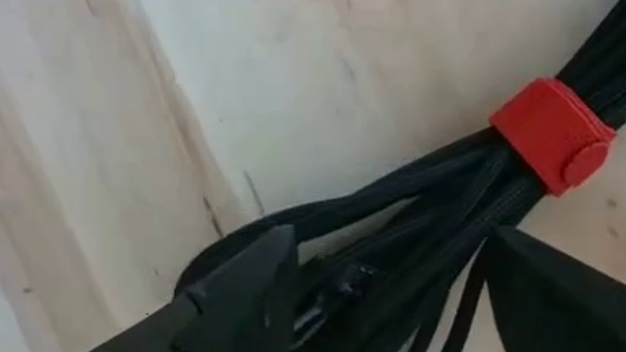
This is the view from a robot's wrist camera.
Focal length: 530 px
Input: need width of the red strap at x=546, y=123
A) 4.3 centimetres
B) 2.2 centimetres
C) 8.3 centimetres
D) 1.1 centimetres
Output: B) 2.2 centimetres
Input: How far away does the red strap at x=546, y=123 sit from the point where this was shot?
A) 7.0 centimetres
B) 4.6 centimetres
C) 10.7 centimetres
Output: C) 10.7 centimetres
